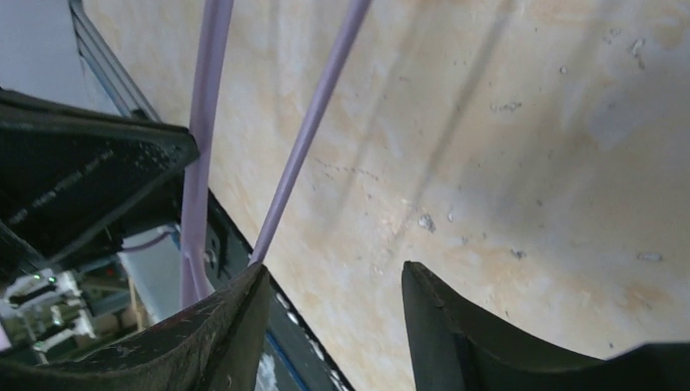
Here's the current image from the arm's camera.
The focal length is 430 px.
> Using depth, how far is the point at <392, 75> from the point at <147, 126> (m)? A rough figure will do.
It comes to 0.11 metres.
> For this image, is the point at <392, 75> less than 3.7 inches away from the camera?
no
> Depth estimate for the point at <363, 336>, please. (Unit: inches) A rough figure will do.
I'd say 10 inches.
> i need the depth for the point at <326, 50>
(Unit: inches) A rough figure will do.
I'd say 8 inches.
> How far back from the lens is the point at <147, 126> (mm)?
Its depth is about 193 millimetres.
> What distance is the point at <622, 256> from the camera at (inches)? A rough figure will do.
The depth is 5 inches.
